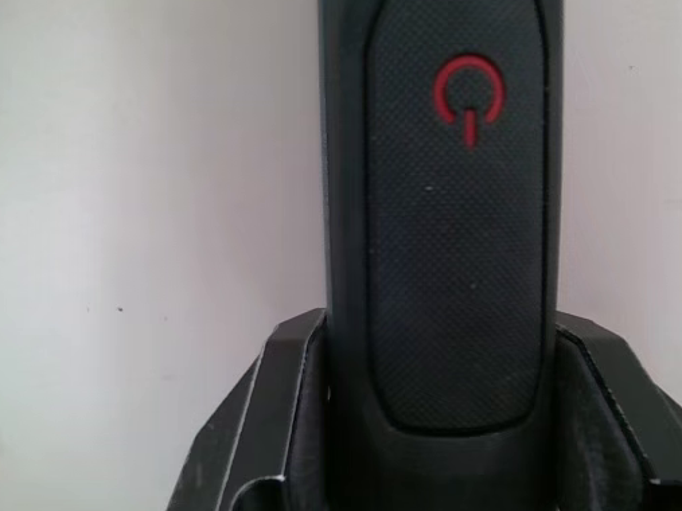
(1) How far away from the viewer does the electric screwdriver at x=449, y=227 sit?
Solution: Around 6.9 centimetres
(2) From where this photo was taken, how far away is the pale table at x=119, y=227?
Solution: Around 10.7 centimetres
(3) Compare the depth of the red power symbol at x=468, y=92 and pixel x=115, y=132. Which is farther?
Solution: Pixel x=115, y=132
